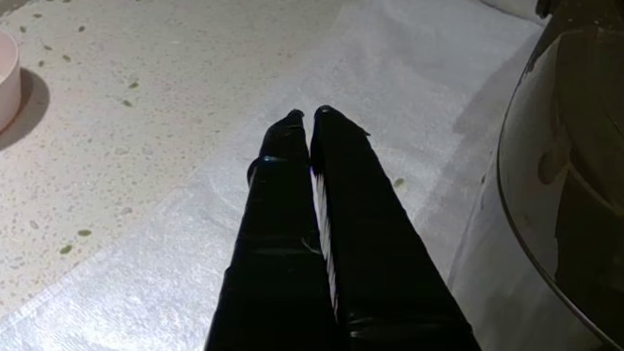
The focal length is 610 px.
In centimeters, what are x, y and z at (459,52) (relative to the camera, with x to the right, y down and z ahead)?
(12.2, -10.3, 51.4)

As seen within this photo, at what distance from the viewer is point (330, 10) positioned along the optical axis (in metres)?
0.575

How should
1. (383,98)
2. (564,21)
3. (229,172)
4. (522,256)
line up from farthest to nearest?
(383,98), (229,172), (564,21), (522,256)

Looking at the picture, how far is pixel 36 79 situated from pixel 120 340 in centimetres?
27.2

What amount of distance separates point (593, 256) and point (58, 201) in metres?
0.343

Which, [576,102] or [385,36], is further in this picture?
[385,36]

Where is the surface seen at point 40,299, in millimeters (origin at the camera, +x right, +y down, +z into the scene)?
(-157, 72, 341)

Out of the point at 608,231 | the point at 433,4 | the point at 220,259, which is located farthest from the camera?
the point at 433,4

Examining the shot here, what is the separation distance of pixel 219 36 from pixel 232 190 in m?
0.194

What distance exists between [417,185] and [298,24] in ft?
0.727

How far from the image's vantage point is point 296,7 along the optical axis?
1.893 ft

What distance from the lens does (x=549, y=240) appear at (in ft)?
0.586

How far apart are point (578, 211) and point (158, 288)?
9.85 inches

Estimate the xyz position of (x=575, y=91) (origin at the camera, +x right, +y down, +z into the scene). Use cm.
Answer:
(7.5, -2.4, 17.8)

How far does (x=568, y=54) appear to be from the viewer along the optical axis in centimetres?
18.9

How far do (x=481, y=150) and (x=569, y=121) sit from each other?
0.267m

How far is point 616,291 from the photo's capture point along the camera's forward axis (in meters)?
0.163

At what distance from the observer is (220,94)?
485 millimetres

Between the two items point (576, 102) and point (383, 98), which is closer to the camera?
point (576, 102)

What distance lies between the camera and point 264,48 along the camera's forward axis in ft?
1.742

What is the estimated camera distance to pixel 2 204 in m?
0.399

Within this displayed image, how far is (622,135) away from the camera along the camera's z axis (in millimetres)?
163

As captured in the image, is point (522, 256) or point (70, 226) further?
point (70, 226)
